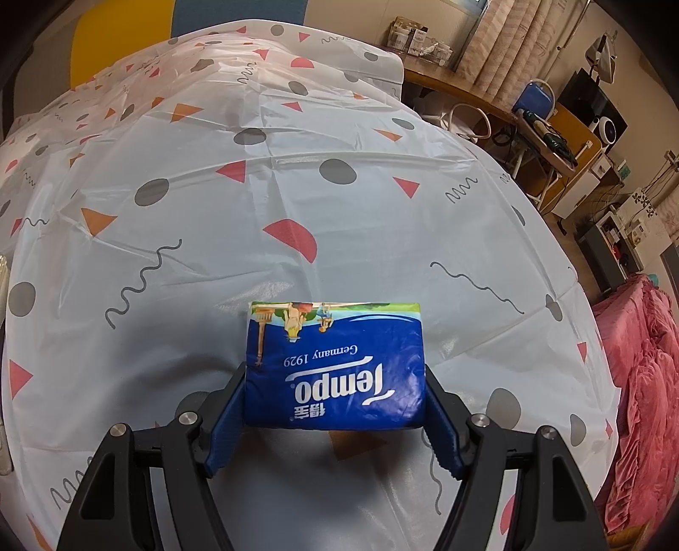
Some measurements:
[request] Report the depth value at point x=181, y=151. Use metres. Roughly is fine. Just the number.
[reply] 0.18
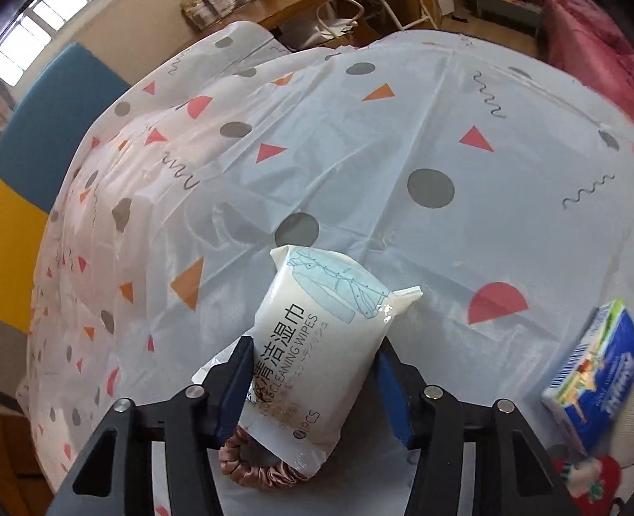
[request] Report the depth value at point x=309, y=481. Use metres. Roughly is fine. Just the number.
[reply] 0.11
